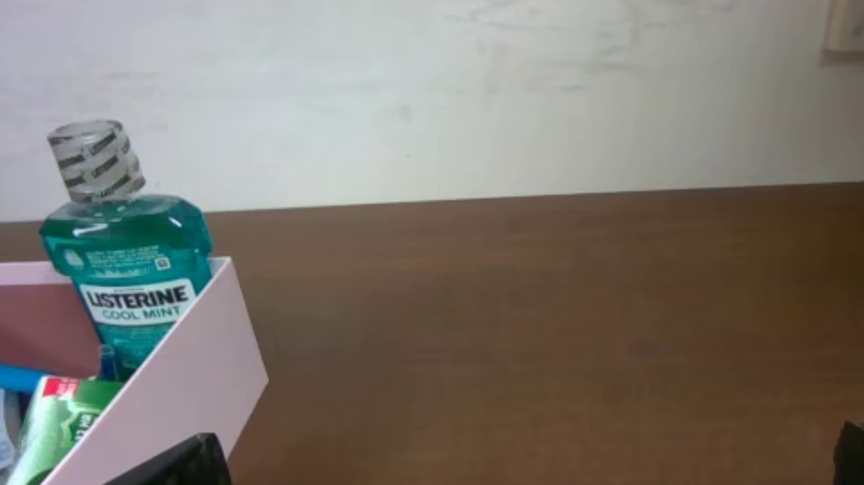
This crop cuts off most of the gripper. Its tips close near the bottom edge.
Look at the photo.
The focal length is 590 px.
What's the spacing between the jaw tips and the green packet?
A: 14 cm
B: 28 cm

B

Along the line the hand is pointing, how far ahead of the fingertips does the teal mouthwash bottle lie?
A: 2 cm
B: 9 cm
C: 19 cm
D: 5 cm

C

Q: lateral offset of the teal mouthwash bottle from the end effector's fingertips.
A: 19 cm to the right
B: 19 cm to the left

B

